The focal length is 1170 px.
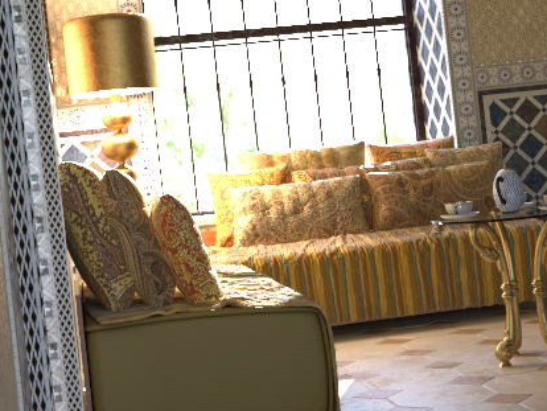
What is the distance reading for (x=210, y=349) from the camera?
598cm

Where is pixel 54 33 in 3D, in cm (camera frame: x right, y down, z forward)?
(-195, -153, 1036)

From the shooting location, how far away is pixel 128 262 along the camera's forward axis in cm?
617

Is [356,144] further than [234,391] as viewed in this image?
Yes

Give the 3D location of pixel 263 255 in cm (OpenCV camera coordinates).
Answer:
(-8, 40, 946)

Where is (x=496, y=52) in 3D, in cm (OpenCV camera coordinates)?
(211, -145, 1105)

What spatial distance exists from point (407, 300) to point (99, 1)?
3814 millimetres

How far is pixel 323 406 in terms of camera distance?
6106 mm

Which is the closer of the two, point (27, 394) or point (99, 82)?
point (27, 394)

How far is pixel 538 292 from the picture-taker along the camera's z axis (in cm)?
768

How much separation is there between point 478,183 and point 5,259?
8750 mm

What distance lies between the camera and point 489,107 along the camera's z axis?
36.2 ft

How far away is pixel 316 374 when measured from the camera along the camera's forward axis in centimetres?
608

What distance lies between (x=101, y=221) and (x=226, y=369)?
102 cm

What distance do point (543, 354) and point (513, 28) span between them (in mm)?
4205

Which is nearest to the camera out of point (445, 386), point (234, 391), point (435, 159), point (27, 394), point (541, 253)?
point (27, 394)

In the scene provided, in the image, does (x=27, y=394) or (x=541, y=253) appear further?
(x=541, y=253)

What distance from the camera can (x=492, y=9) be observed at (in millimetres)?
11022

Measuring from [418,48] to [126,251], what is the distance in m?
6.40

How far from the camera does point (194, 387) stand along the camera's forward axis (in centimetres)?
597

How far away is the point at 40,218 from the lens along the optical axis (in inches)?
215

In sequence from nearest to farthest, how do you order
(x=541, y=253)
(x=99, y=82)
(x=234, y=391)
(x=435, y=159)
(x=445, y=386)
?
(x=234, y=391) → (x=445, y=386) → (x=541, y=253) → (x=99, y=82) → (x=435, y=159)

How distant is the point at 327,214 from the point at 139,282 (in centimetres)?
402
